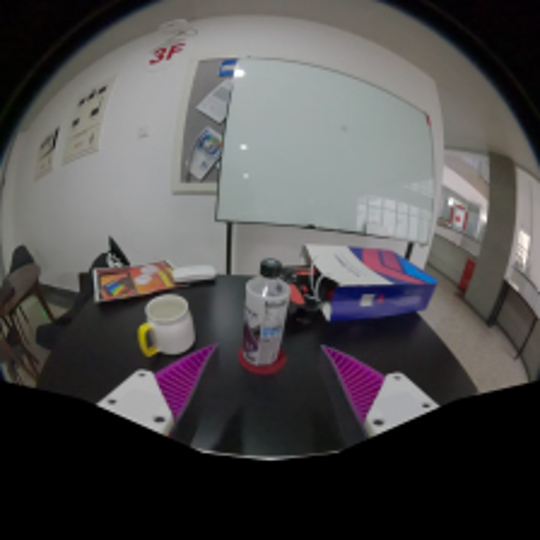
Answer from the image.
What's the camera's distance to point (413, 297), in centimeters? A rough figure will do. roughly 53cm
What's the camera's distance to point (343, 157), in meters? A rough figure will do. roughly 0.83m
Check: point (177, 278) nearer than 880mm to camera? yes
